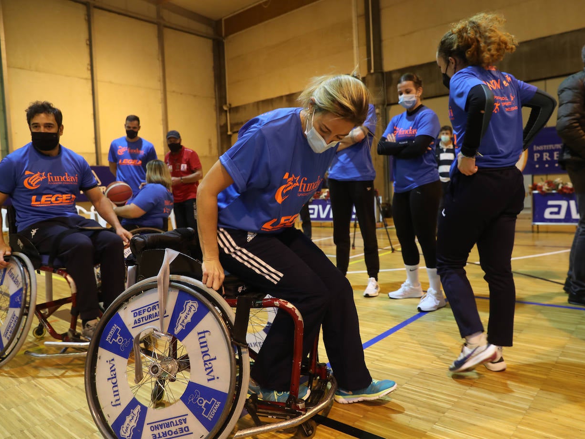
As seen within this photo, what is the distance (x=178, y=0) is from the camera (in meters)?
11.7

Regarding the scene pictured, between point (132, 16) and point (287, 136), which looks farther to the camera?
point (132, 16)

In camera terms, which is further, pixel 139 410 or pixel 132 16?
pixel 132 16

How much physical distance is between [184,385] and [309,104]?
126 centimetres

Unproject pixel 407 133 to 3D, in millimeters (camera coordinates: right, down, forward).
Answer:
(801, -599, 3027)

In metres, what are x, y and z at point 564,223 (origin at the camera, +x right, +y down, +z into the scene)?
(3.95, 0.06, 6.25)

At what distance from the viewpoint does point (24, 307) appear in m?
2.05

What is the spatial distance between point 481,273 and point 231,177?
10.5 ft

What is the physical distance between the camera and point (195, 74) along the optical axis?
497 inches

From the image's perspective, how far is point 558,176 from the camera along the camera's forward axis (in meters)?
8.15

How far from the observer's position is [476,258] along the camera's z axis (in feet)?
15.3

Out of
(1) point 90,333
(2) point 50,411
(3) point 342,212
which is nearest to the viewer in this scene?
(2) point 50,411

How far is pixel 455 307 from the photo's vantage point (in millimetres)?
1935

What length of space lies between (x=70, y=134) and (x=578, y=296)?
10268 mm

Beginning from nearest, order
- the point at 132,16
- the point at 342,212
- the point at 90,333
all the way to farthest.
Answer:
1. the point at 90,333
2. the point at 342,212
3. the point at 132,16

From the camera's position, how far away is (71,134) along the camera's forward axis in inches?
396

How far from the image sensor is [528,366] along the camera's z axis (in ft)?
6.43

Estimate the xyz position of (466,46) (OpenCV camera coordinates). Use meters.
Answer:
(0.75, -0.74, 1.86)

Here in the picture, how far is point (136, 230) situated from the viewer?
302 cm

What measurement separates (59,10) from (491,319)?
36.9 ft

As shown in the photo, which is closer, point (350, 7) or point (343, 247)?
point (343, 247)

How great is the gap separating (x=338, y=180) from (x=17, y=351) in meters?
2.16

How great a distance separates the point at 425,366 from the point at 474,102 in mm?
1196
